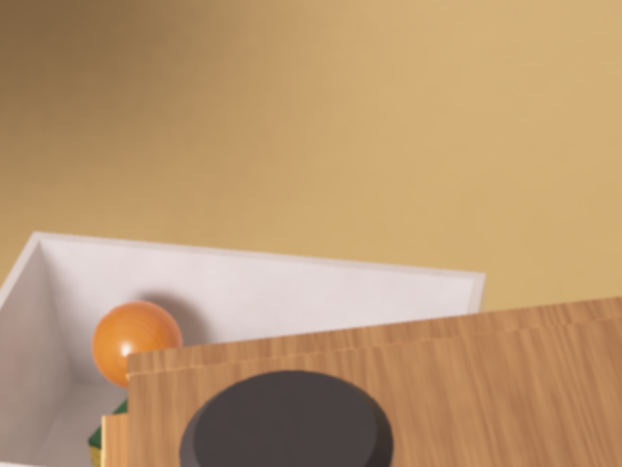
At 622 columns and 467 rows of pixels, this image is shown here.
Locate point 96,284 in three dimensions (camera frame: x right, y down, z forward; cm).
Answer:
(-18.1, 4.3, 126.8)

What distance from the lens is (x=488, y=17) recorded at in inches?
71.19

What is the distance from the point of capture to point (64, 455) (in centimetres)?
128.4

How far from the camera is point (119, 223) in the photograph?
1.537 meters

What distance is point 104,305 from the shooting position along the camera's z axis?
1.282m

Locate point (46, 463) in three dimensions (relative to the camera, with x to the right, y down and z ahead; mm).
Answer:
(-225, 196, 1278)

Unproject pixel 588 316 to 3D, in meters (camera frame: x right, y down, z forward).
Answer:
(0.109, 0.033, 0.587)

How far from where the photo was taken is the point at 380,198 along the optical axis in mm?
1541

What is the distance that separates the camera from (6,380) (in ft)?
3.958

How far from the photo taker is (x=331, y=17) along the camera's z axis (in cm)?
183.2

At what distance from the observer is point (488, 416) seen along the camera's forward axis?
55.0 centimetres

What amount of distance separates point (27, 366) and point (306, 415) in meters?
0.909

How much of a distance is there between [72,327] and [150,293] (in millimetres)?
92

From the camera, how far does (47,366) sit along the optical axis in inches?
50.80
